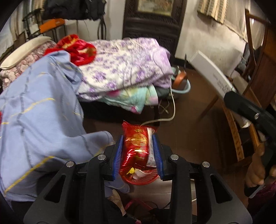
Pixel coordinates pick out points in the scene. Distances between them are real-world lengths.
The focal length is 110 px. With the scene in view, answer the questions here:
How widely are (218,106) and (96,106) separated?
1.239m

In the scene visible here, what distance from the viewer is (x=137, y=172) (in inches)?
17.84

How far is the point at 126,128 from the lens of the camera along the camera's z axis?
0.120 metres

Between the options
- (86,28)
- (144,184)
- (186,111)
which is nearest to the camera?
(144,184)

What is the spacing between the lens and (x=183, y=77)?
766mm

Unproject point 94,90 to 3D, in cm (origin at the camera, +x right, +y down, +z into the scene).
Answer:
(-20.4, -9.4, 45.9)

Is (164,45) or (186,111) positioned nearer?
(186,111)

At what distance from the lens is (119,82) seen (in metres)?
0.438

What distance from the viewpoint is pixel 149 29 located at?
84.1 centimetres

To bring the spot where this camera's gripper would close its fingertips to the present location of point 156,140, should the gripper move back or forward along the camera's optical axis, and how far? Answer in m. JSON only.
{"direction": "back", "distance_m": 0.028}

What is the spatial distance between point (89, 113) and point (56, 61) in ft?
1.517

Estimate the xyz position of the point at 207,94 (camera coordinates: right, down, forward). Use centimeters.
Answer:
(82.0, -19.2, 105.5)

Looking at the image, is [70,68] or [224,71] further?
[224,71]

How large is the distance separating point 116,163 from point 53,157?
12.0 centimetres

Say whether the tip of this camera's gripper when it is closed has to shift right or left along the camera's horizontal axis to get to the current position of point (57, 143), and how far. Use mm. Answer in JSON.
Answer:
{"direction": "left", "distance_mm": 123}

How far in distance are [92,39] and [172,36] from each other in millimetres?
1000

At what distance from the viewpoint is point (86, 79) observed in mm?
458

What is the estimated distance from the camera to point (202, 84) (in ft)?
3.829

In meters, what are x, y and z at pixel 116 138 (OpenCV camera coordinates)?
(-0.141, 0.178, 0.649)

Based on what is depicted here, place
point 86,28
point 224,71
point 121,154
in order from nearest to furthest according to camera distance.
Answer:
1. point 121,154
2. point 86,28
3. point 224,71

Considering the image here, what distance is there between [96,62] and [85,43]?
305 mm

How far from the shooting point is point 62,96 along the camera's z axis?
0.881 ft

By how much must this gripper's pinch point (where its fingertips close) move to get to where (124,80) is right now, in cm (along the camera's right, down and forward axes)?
(-5.9, -16.2, 30.2)

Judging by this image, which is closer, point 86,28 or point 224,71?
point 86,28

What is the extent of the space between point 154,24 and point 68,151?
116.3cm

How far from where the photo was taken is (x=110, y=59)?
635 millimetres

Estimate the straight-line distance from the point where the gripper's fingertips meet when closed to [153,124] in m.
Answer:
0.617
